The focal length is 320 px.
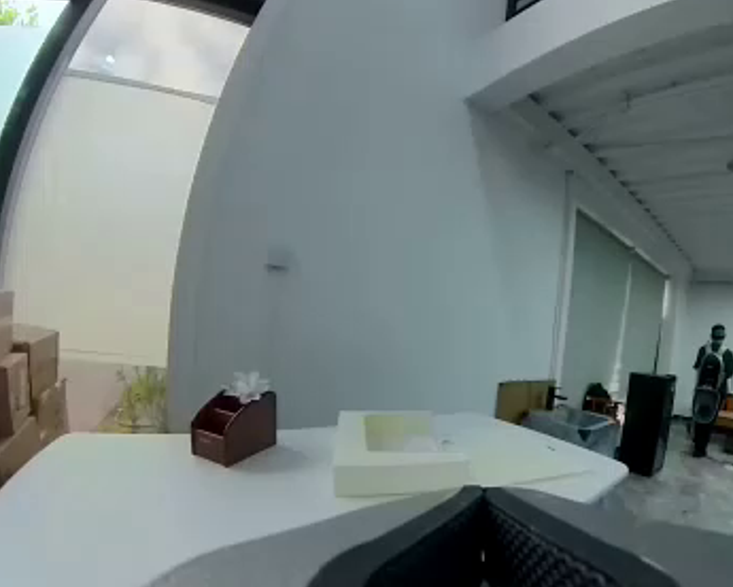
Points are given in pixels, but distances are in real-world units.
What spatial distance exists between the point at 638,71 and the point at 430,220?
1.523 metres

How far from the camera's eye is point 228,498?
46.5 cm

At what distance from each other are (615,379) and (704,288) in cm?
298.8

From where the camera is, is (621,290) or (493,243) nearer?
(493,243)

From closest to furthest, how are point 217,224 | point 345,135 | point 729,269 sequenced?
1. point 217,224
2. point 345,135
3. point 729,269

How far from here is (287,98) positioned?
4.442 feet

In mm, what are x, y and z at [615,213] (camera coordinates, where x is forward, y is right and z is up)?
(2549, 2396, 896)

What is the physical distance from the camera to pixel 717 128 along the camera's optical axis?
3.985 feet

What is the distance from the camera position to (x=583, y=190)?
2290 mm

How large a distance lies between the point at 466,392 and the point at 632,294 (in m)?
3.020

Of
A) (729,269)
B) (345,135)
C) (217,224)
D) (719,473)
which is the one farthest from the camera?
(729,269)

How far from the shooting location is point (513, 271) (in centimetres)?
189.4

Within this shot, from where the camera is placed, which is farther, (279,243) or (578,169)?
(578,169)

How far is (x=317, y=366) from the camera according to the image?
140.3 centimetres

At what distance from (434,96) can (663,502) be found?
3.452m

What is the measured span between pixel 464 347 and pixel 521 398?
0.636 m

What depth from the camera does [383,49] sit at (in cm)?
152.3

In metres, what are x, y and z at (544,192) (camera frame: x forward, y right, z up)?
(2.043, 1.233, 0.774)

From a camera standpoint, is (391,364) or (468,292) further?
(468,292)

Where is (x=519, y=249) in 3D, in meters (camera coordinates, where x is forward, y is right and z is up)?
(1.921, 0.969, 0.307)

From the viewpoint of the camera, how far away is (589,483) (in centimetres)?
45.8

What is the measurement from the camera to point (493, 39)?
1.568 metres

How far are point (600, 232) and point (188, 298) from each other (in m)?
3.364
